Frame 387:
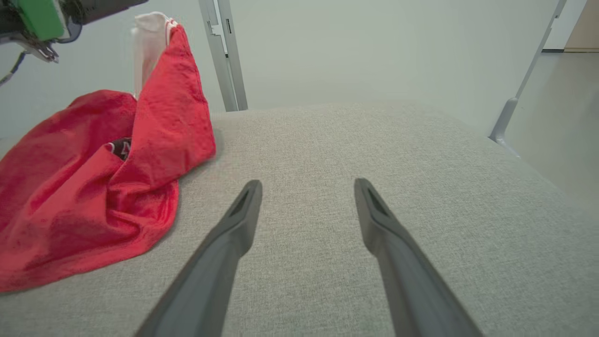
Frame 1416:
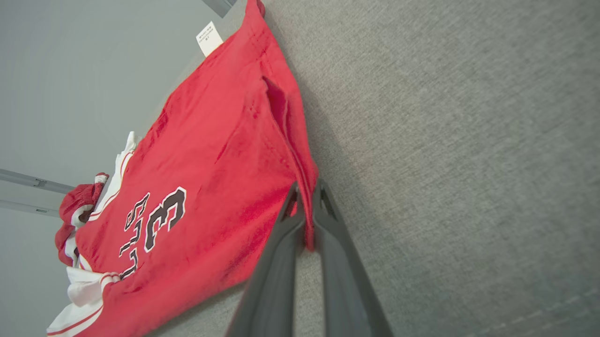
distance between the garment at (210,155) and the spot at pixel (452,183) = 6.1 inches
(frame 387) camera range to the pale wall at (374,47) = 25.3 inches
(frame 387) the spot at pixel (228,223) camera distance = 3.3 inches
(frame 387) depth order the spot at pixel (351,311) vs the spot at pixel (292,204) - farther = The spot at pixel (292,204)
